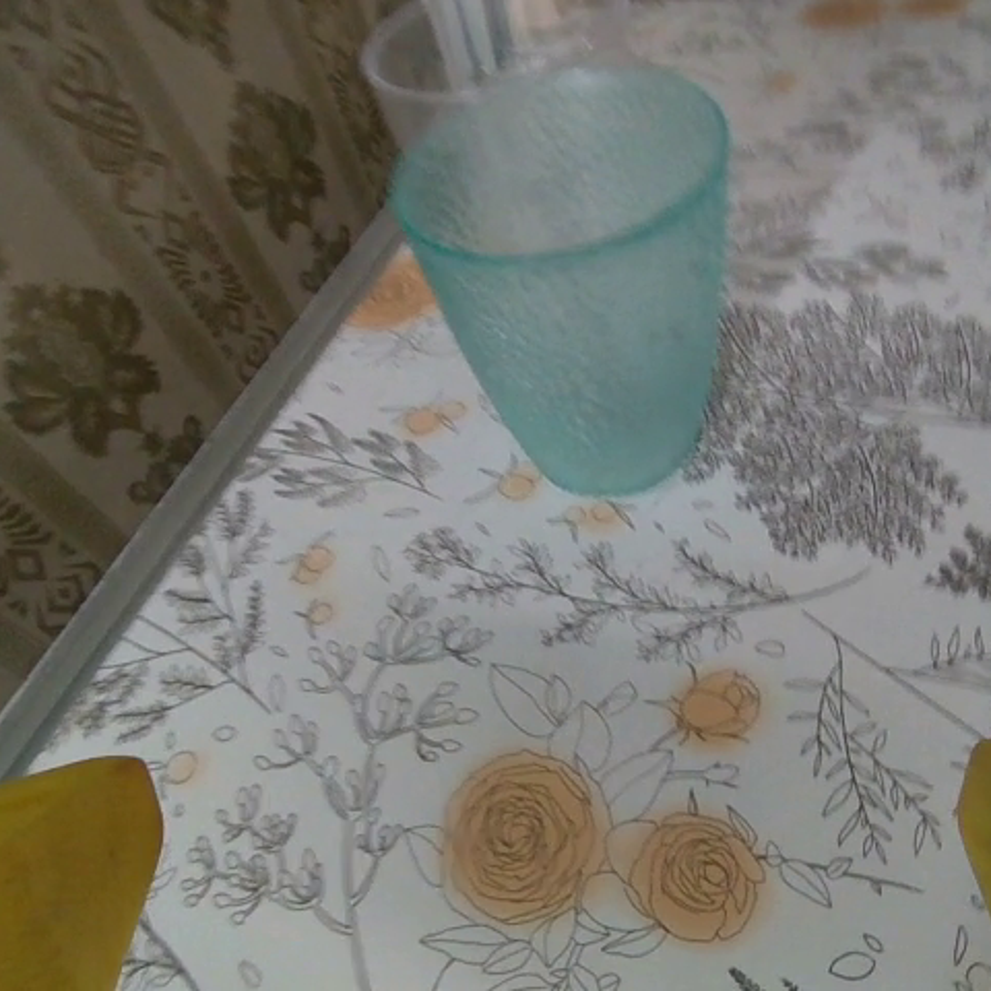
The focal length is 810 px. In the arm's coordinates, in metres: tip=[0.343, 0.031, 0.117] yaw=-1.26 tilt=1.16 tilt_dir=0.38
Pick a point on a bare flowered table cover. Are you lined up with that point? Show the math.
Bare flowered table cover: pixel (477, 727)
Spot straight below the gripper: (638, 960)
Gap right in the picture ≈ -0.037 m
Gap up in the picture ≈ 0.055 m
Picture right, in the arm's axes = (cos(yaw), sin(yaw)) = (cos(-1.26), sin(-1.26)) = (0.306, -0.952)
Picture up, in the arm's axes = (-sin(yaw), cos(yaw)) = (0.952, 0.306)
Move = gap right × picture right + gap up × picture up = -0.037 × (0.306, -0.952) + 0.055 × (0.952, 0.306) = (0.041, 0.052) m
New position = tip + move = (0.343, 0.031) + (0.041, 0.052) = (0.384, 0.083) m
Length of the move = √(0.041² + 0.052²) = 0.066 m
Lined up (within 0.02 m)? 0.066 ≥ 0.02, so no
